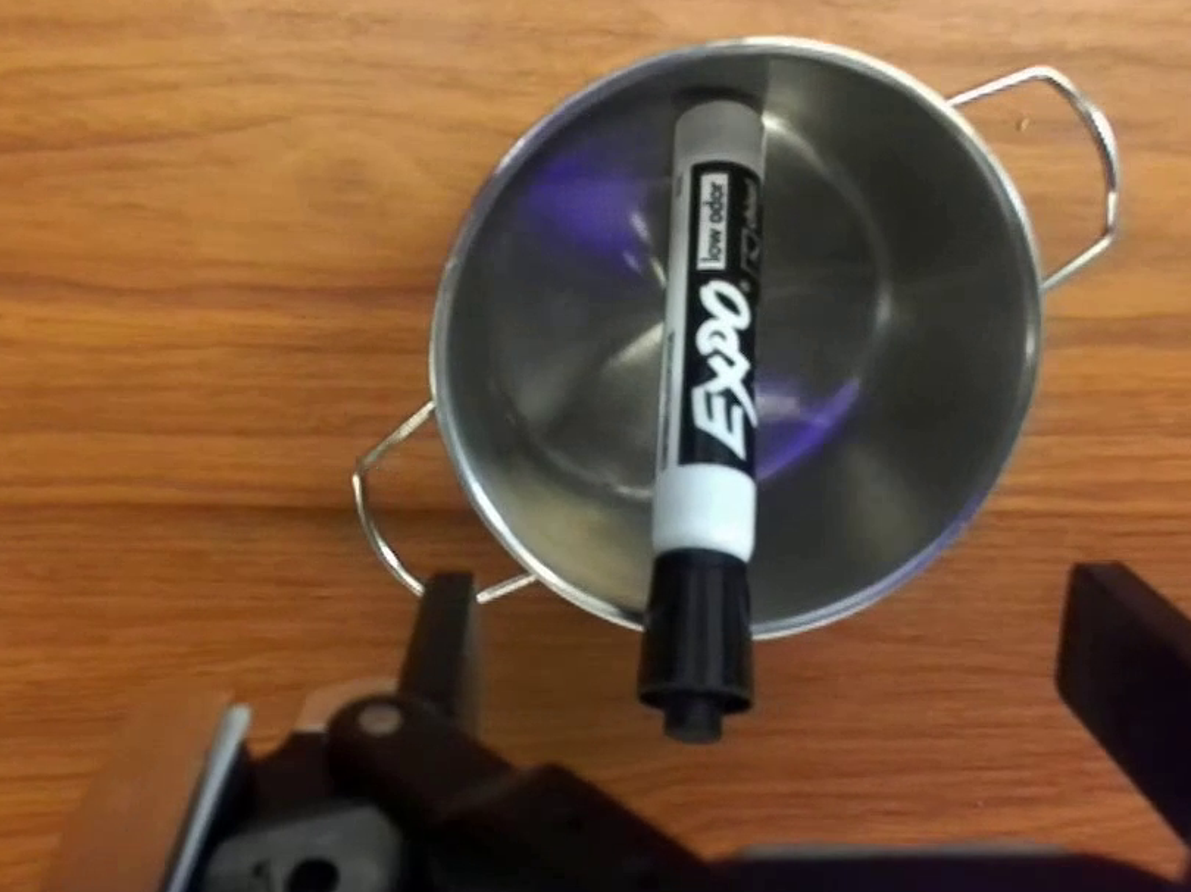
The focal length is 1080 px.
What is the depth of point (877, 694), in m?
0.27
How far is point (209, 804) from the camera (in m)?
0.10
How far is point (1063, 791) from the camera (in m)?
0.28
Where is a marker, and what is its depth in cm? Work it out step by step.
Position in the image: (696, 635)
Opposite edges: (660, 417), (757, 419)
Span in pixels = √((757 − 660)² + (419 − 417)²) = 97 px
Physical span ≈ 1.6 cm
Depth = focal length × physical span ÷ span in pixels = 1080 × 1.6 ÷ 97 = 17.8 cm
